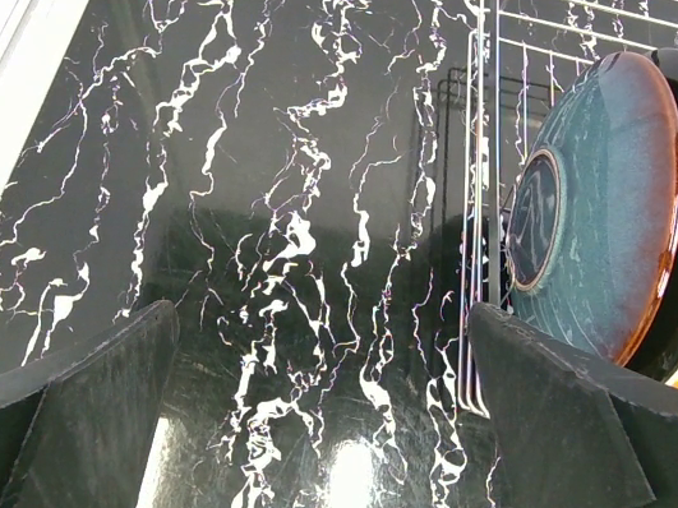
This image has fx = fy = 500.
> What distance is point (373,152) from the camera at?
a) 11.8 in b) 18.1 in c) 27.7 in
b
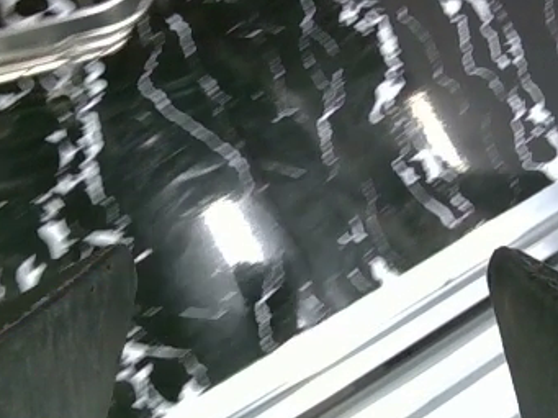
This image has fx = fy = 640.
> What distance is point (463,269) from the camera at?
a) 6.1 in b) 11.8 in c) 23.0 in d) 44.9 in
b
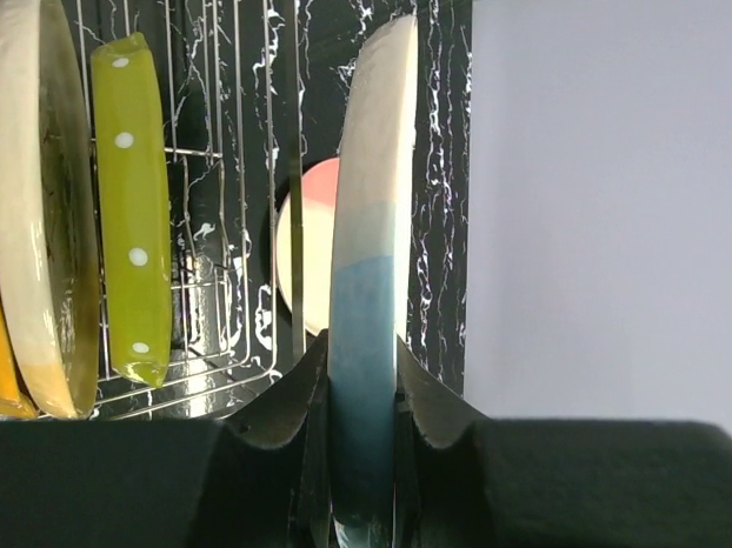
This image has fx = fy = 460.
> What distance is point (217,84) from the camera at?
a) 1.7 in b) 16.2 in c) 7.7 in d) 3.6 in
b
